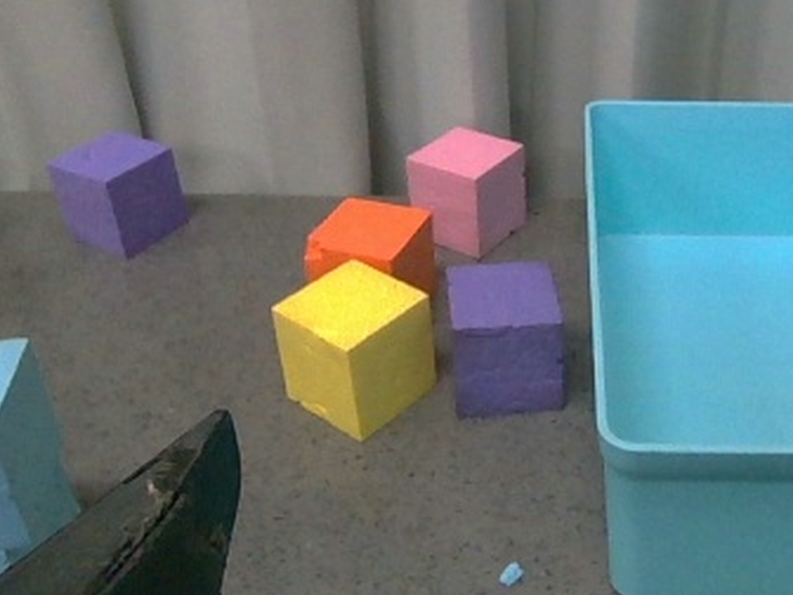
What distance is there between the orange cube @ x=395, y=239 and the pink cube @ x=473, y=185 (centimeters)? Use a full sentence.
A string stretched from the orange cube @ x=395, y=239 to the pink cube @ x=473, y=185 would measure 9.3 centimetres.
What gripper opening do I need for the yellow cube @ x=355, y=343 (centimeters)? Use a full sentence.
The yellow cube @ x=355, y=343 has a width of 9.2 centimetres.
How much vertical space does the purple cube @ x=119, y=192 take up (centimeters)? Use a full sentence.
As it sits, the purple cube @ x=119, y=192 is 6.2 centimetres tall.
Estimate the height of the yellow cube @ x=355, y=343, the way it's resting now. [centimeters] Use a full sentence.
In this pose, the height of the yellow cube @ x=355, y=343 is 6.5 centimetres.
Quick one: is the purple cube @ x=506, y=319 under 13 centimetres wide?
Yes
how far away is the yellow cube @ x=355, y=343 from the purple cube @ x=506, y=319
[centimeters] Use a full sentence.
The vector from the purple cube @ x=506, y=319 to the yellow cube @ x=355, y=343 has a length of 7.7 centimetres.
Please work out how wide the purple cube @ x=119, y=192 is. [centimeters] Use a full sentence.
The physical width of the purple cube @ x=119, y=192 comes out to 8.7 centimetres.
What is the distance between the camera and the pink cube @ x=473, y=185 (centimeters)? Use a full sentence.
The distance between the lens and the pink cube @ x=473, y=185 is 62.8 centimetres.
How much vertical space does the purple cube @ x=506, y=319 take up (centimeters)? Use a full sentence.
As it sits, the purple cube @ x=506, y=319 is 6.3 centimetres tall.
